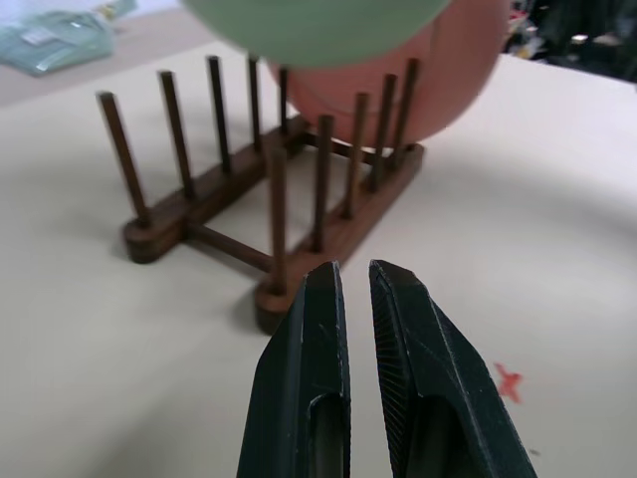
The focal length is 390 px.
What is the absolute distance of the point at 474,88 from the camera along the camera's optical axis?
25.7 cm

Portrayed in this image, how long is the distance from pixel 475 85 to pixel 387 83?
0.070 metres

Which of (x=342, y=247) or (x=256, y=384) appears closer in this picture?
(x=256, y=384)

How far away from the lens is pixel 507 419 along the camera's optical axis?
5.9cm

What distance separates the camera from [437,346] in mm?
68

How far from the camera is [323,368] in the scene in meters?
0.061

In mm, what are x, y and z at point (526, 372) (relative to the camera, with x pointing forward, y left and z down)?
(190, -101, 65)

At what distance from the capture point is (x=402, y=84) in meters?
0.263

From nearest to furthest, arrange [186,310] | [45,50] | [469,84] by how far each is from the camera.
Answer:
1. [186,310]
2. [469,84]
3. [45,50]

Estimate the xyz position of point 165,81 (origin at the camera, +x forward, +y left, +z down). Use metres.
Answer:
(0.204, 0.080, -0.082)

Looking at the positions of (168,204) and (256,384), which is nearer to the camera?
(256,384)

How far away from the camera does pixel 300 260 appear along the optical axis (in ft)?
0.699

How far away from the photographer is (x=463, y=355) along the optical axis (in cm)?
6.9

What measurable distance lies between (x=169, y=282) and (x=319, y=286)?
0.160 meters

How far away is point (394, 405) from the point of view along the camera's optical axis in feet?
0.230

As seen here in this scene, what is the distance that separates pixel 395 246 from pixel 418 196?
0.063 meters

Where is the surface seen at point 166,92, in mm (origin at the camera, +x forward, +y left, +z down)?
(208, 80, -78)

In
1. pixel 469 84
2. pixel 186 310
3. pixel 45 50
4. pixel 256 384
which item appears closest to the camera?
pixel 256 384

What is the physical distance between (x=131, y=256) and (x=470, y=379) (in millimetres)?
210

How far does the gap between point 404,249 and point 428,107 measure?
99 mm

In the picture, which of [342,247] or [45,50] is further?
[45,50]

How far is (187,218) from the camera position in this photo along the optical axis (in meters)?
0.241

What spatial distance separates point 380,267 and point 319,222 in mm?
118
